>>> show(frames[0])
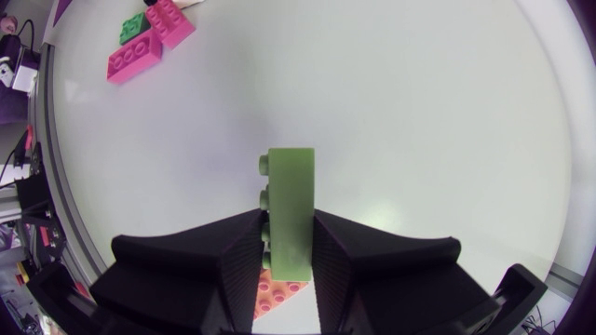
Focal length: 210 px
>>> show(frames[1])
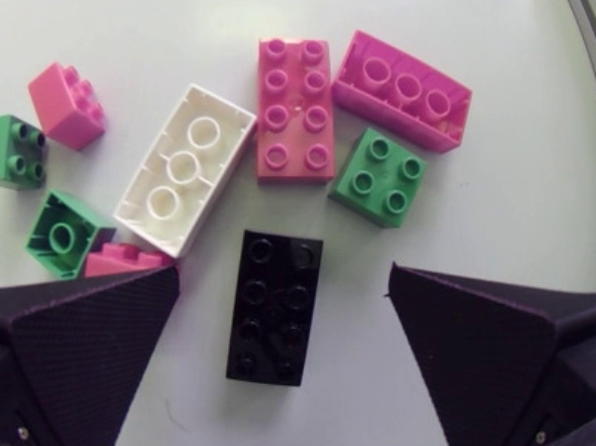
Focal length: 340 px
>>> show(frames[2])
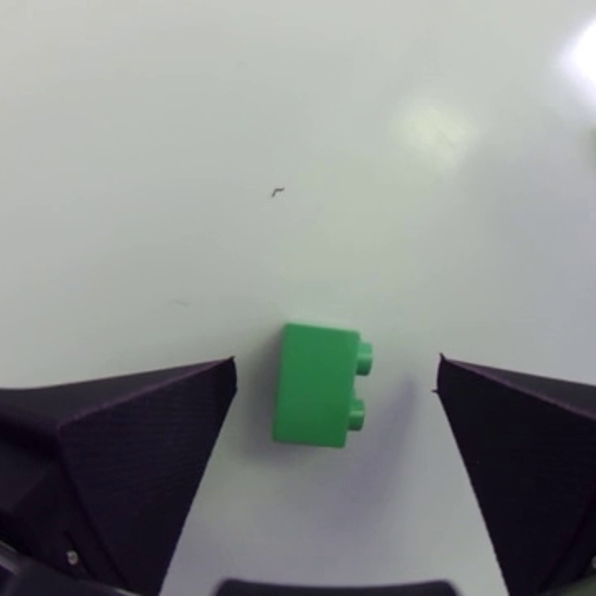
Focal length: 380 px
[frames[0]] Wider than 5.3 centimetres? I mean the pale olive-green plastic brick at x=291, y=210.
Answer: no
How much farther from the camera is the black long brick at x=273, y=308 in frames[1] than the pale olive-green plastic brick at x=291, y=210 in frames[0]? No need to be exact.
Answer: 2 centimetres
